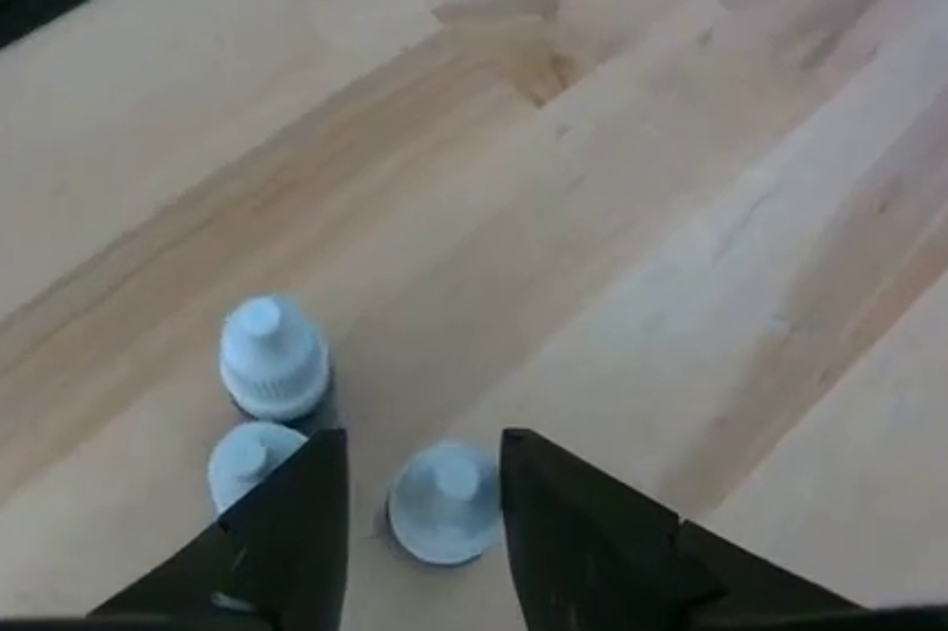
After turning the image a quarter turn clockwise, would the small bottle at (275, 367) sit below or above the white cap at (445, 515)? above
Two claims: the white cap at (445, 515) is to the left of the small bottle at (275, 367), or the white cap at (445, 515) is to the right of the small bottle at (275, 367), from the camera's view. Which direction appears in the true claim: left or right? right
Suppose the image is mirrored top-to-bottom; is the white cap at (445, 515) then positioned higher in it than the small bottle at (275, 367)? yes
